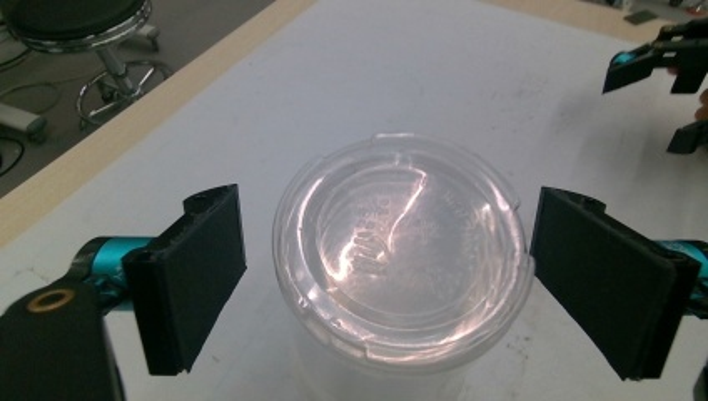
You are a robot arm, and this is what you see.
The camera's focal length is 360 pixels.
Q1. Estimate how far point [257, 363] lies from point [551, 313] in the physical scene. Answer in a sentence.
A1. The segment joining point [551, 313] and point [257, 363] has a length of 196 millimeters.

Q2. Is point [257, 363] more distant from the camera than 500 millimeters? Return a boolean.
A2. false

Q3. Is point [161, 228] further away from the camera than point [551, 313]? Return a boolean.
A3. true

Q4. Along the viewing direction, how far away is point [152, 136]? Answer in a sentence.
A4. The distance from the camera to point [152, 136] comes out to 339 millimeters.

